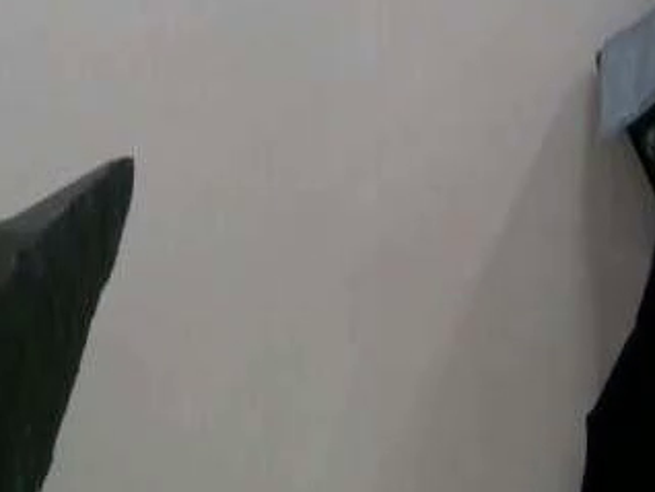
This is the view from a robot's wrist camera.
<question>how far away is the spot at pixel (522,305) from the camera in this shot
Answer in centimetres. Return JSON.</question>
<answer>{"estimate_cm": 46.4}</answer>
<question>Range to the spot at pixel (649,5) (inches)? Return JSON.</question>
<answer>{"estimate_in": 16.3}</answer>
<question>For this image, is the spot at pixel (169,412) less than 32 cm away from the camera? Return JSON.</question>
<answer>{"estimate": false}</answer>
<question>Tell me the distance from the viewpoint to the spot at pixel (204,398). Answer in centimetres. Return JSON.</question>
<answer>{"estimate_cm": 48.4}</answer>
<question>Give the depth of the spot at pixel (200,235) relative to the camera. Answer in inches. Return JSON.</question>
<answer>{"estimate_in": 17.9}</answer>
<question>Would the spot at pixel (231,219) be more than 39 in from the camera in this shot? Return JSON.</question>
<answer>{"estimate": false}</answer>
